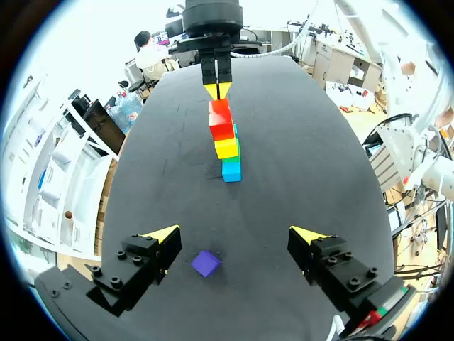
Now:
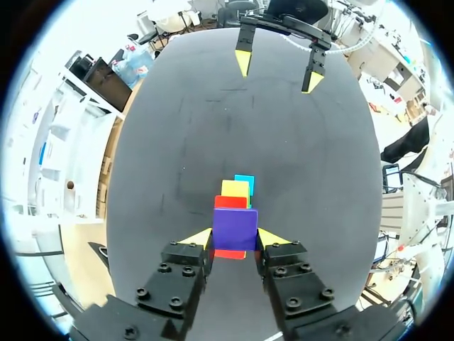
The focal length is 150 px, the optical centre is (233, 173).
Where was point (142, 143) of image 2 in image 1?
[149, 134]
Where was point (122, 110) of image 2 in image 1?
[118, 151]
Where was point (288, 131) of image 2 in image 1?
[256, 105]
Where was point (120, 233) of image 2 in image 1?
[120, 208]
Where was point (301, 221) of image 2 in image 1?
[285, 153]
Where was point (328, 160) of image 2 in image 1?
[292, 115]
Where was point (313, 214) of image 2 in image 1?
[293, 148]
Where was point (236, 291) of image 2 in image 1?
[244, 237]
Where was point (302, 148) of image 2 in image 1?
[269, 112]
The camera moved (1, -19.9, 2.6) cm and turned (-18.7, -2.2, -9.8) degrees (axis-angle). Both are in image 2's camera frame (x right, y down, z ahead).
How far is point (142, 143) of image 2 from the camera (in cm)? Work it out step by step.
Match in image 1: (149, 134)
Lens distortion: too large to triangulate
Depth: about 29.7 cm
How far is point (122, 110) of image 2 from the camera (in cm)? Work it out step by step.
Match in image 1: (118, 151)
Lens distortion: too large to triangulate
Depth: about 126.4 cm
